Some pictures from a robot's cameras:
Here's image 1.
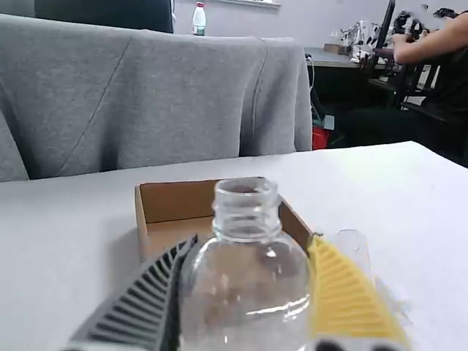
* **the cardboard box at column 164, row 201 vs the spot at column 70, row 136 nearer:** the cardboard box at column 164, row 201
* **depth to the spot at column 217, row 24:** 252 centimeters
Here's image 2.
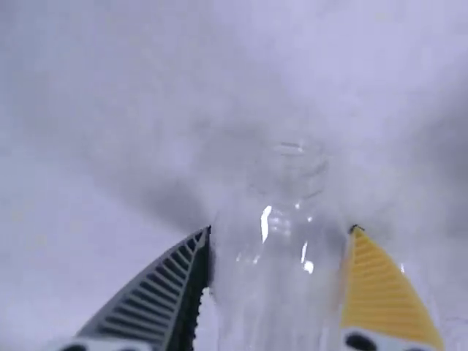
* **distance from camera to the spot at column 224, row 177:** 12 centimeters
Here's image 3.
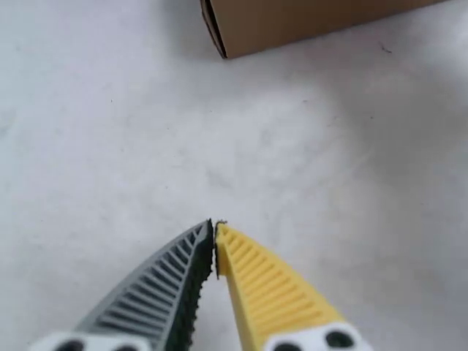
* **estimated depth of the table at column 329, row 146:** 17 centimeters
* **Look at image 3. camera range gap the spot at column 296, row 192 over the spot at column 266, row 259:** 6 centimeters
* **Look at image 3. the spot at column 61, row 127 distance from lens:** 21 centimeters
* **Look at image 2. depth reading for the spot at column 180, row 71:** 10 centimeters
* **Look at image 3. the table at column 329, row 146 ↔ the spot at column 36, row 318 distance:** 17 centimeters
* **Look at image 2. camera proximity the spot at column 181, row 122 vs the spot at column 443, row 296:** the spot at column 181, row 122
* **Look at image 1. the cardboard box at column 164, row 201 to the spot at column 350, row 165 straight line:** 36 centimeters
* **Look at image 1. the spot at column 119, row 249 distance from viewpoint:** 37 centimeters
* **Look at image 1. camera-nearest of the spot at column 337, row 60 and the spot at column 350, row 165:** the spot at column 350, row 165
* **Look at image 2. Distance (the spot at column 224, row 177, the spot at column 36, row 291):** 10 centimeters
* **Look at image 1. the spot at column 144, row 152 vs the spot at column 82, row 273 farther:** the spot at column 144, row 152
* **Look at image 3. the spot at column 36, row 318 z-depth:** 17 centimeters
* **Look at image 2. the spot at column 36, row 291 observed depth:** 15 centimeters
